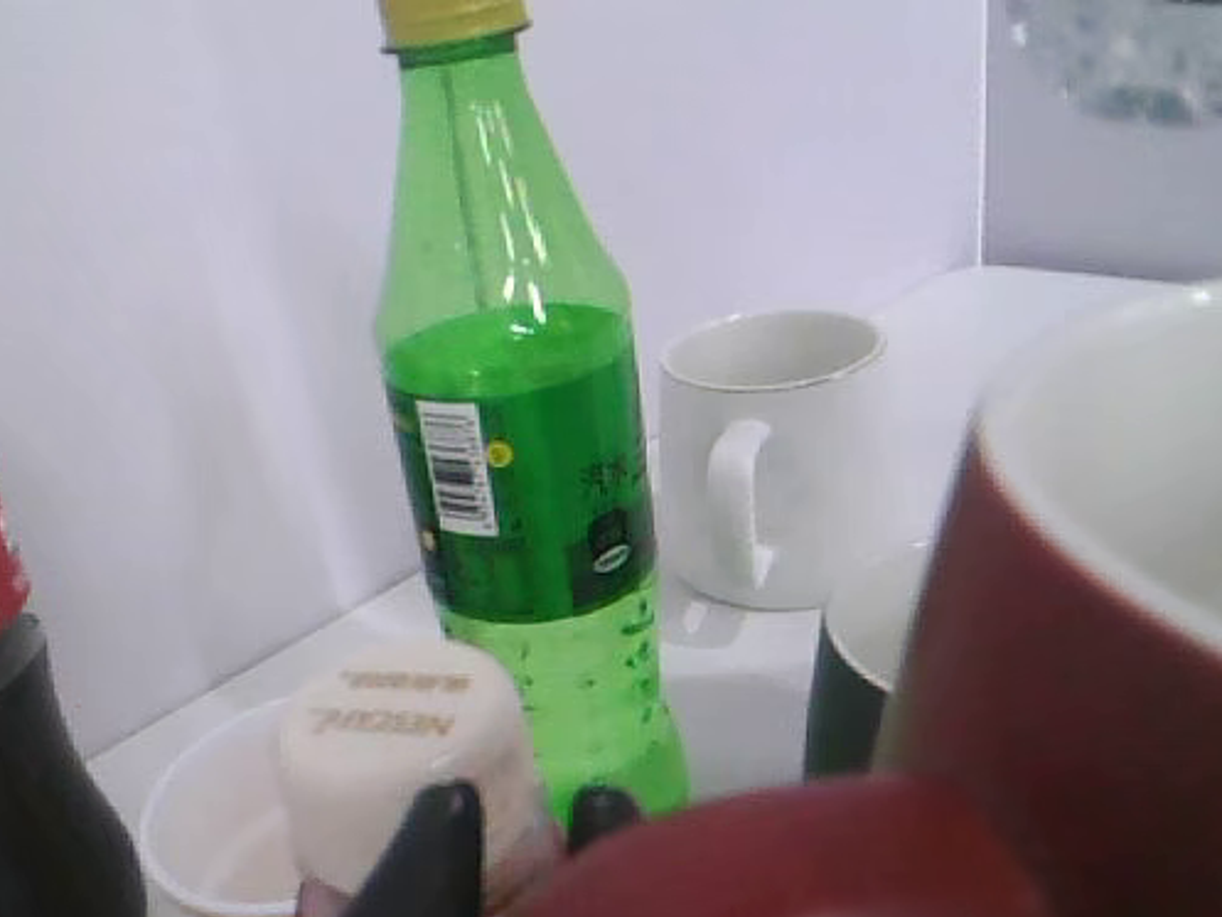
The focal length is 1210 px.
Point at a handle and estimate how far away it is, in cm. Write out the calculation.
Pixel: (743, 554)
Edge pixels: (737, 421), (743, 584)
Size in pixels = sqrt((743 - 737)^2 + (584 - 421)^2) = 163 px
Actual size ≈ 5.5 cm
Distance from the camera = focal length * actual size / size in pixels = 1210 * 5.5 / 163 = 40.8 cm
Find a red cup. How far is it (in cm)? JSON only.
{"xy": [1038, 903], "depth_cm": 6.9}
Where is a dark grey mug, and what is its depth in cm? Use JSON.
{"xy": [869, 613], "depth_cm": 29.9}
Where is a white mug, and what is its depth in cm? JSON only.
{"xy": [775, 497], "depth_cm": 42.6}
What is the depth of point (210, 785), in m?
0.273
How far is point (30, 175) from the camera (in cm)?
37.3
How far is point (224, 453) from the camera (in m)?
0.444
